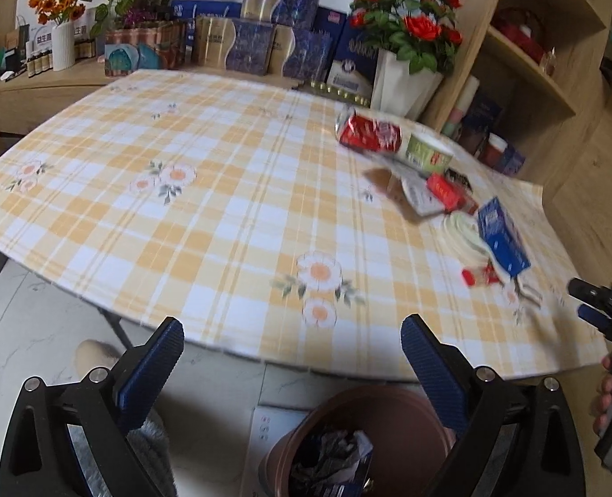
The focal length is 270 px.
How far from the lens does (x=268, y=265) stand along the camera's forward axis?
0.701 feet

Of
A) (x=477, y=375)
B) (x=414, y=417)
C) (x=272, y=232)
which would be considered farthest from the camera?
(x=414, y=417)

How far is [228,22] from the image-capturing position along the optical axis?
55.3cm

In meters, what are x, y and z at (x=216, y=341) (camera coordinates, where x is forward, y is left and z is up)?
(0.162, 0.057, -0.060)

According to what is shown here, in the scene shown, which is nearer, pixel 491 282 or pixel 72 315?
pixel 491 282

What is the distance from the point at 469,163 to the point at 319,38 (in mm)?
539

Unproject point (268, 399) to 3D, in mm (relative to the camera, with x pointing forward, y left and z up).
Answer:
(571, 84, -358)

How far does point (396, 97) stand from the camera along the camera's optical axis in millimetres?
572

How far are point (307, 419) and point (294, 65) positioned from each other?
85.8 centimetres

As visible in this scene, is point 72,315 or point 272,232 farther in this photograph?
point 72,315

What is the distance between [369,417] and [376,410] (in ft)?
0.11

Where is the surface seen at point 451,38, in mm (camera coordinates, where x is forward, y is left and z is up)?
(445, -364, 501)

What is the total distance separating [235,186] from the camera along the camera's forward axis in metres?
0.27

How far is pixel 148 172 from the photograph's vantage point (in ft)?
0.80

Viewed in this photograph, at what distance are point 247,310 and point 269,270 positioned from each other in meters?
0.04

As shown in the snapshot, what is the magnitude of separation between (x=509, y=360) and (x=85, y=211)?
448 mm

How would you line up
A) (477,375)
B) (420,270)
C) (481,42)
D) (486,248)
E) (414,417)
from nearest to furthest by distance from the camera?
(477,375), (420,270), (486,248), (414,417), (481,42)

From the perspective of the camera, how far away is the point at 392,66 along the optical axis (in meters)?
0.52

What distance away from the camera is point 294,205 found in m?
0.27

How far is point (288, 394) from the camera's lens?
59.2cm

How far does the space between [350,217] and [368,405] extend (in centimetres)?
27.5

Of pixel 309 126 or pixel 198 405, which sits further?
pixel 198 405

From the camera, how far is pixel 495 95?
73.1 cm
